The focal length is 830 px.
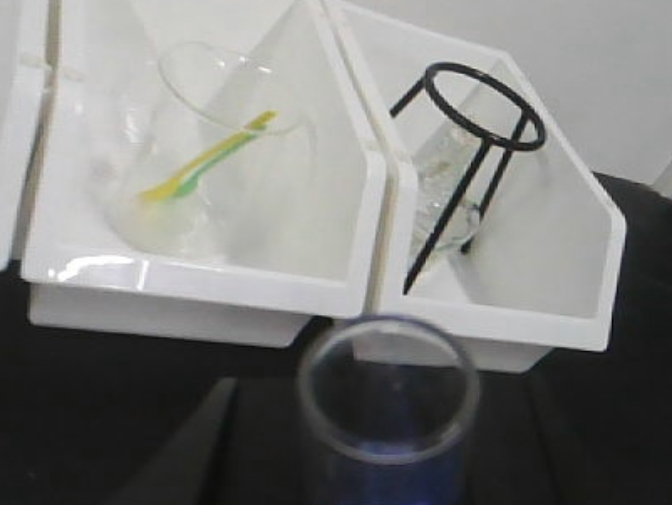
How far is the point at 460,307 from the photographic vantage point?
41.9cm

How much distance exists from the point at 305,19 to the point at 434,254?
16.2 cm

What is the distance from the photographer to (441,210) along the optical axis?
48.7cm

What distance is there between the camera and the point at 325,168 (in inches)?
16.59

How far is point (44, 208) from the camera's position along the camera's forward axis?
13.15 inches

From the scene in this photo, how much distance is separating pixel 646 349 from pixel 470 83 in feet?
0.76

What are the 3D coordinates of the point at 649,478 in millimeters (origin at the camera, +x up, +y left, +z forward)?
(-135, -186, 488)

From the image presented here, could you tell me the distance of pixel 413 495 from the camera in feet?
0.28

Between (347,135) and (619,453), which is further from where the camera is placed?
(619,453)

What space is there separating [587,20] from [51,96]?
0.47 m

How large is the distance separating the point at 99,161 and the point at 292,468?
385 mm

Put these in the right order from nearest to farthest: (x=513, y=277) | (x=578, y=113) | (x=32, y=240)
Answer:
(x=32, y=240)
(x=513, y=277)
(x=578, y=113)

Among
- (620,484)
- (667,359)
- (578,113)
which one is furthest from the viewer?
(578,113)

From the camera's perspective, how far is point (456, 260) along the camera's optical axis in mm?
557

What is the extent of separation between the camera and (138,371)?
1.287 feet

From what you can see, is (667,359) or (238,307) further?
(667,359)

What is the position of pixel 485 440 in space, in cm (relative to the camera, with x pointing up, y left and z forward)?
(-2.1, -1.7, 9.4)

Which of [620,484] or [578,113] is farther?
[578,113]

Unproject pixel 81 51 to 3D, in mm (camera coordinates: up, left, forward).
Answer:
(87, 110, 361)

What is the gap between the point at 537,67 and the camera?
0.69m

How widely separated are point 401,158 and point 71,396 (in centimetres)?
18.7

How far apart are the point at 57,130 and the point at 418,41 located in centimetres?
29.7

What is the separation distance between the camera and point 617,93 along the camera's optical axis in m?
0.72
